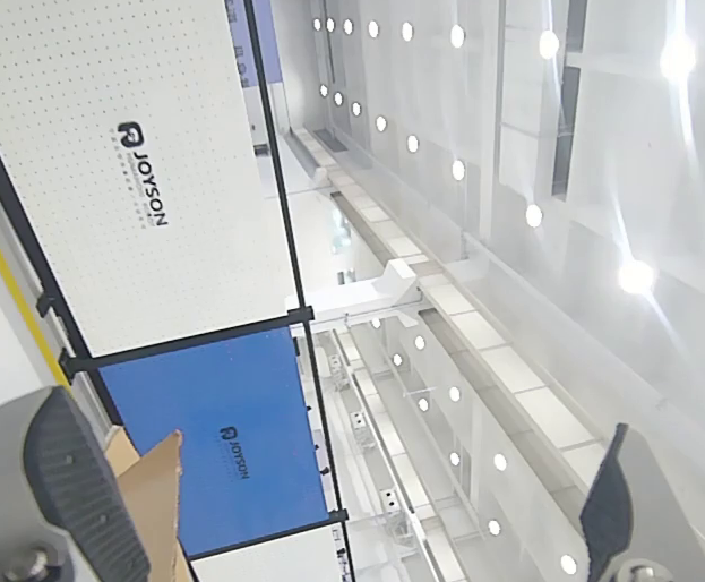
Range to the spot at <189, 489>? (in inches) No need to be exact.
118in.
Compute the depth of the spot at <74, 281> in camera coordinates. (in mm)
2408mm.
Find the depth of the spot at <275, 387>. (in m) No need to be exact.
2.87m.
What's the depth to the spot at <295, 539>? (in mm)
3299mm.
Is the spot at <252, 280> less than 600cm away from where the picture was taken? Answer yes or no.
Yes.
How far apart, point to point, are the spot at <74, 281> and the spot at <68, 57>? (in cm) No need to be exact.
88cm.
